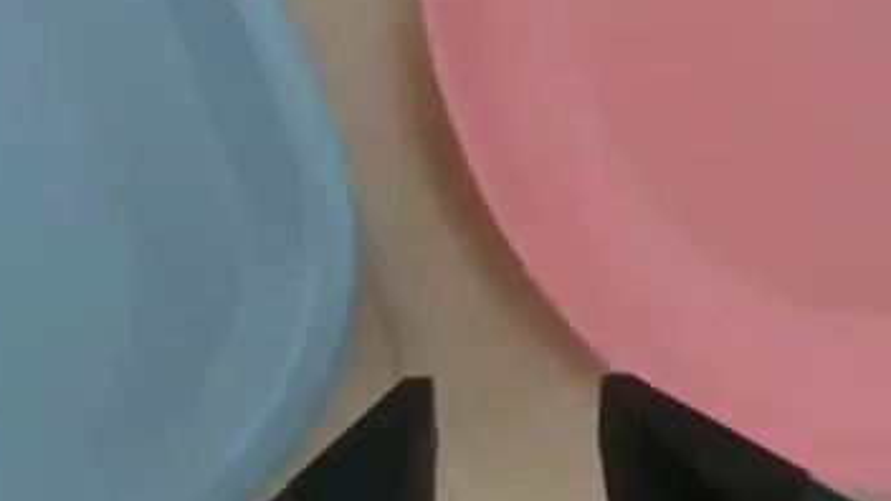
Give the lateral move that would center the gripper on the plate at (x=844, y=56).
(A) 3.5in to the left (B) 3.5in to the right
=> B
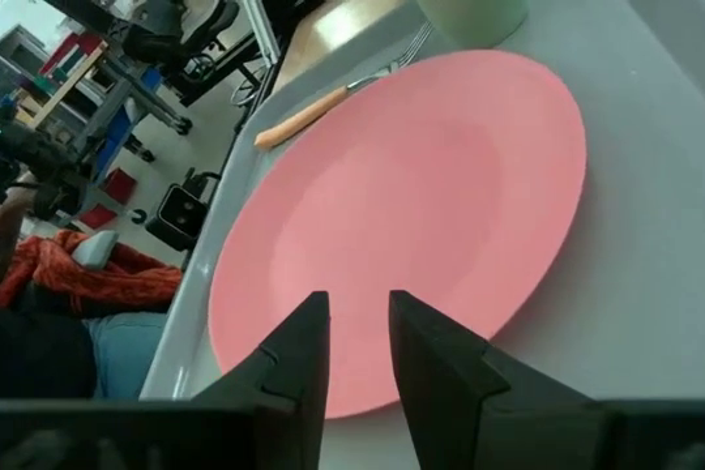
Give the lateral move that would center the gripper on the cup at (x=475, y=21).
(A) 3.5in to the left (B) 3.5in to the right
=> B
